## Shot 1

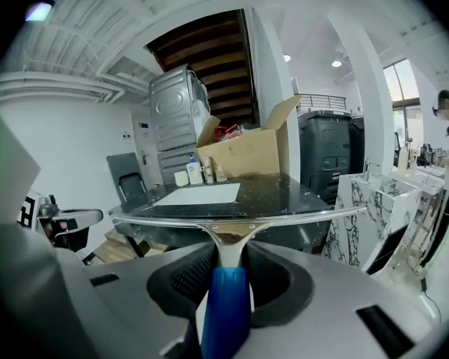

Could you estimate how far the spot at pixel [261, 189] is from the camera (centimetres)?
approx. 49.8 cm
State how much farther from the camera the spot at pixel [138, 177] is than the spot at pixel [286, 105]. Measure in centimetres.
approx. 147.1 cm
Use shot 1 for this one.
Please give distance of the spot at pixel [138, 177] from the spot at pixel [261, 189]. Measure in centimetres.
approx. 256.6 cm
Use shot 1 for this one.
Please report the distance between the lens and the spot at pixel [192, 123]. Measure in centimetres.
approx. 103.8 cm
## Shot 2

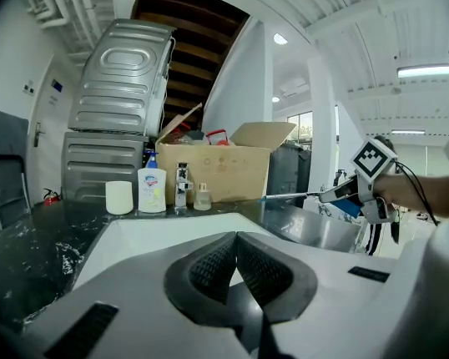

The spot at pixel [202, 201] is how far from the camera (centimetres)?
approx. 48.7 cm
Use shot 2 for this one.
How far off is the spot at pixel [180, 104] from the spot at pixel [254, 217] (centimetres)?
approx. 215.1 cm
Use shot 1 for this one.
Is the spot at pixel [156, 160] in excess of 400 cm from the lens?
nope
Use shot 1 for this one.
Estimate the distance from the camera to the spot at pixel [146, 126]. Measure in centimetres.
approx. 253.9 cm
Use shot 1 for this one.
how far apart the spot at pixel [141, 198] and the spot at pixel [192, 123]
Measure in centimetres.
approx. 79.2 cm
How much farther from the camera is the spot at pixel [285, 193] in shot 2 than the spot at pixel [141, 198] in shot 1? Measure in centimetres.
59.9 cm
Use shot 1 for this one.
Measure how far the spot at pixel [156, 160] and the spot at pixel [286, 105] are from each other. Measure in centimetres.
approx. 310.3 cm
